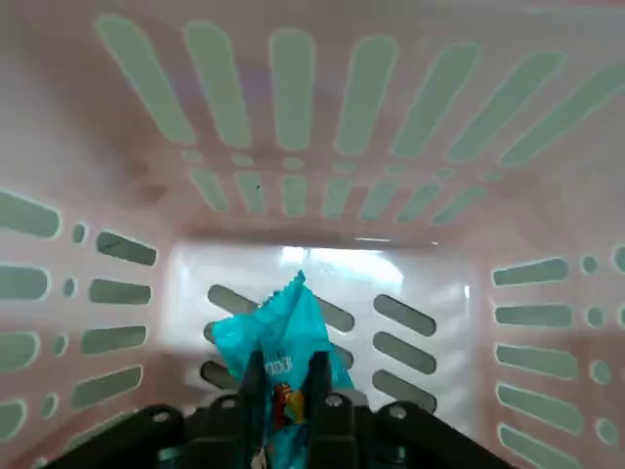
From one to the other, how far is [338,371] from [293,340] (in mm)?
24

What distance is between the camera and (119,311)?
0.142m

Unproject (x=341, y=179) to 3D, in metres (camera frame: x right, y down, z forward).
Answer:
(0.010, -0.020, 0.135)

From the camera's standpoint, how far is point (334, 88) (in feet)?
0.286

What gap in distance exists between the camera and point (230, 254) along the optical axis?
190 millimetres

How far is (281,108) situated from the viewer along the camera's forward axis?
0.096m

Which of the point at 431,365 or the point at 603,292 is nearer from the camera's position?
the point at 603,292

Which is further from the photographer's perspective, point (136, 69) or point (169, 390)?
point (169, 390)

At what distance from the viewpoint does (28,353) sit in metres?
0.099

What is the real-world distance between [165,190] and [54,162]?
0.049 metres

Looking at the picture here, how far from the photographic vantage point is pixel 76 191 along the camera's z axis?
0.364 ft

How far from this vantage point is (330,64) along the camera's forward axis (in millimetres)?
80

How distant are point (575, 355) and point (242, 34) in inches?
5.47

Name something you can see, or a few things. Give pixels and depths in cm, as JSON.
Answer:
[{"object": "pink basket", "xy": [294, 117], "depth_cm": 10.0}, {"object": "teal snack packet", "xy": [284, 342], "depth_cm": 15.0}]

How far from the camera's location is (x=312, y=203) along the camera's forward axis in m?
0.161

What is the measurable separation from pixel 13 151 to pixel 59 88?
1.8cm

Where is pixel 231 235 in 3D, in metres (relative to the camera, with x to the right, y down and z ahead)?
(-0.041, 0.000, 0.190)

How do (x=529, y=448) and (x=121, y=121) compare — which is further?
(x=529, y=448)
